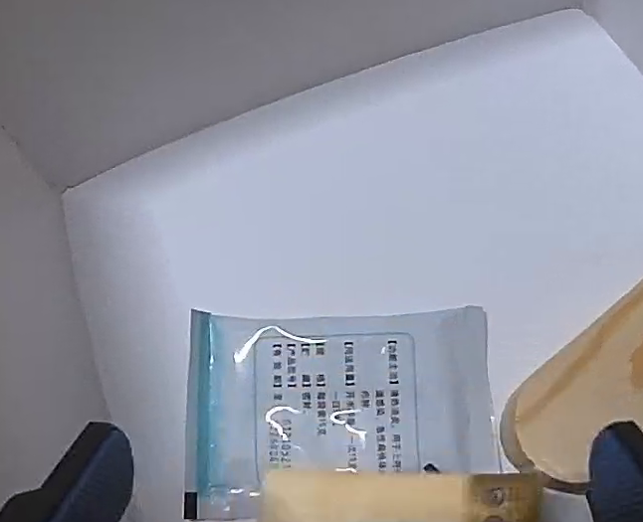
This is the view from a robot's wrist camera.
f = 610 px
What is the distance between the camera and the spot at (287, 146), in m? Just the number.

0.234

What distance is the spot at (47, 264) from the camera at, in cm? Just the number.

19.6

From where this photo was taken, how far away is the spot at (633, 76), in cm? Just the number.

23.7

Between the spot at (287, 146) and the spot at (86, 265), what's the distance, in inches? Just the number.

3.5

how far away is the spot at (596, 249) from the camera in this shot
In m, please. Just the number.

0.205

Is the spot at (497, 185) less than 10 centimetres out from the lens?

no

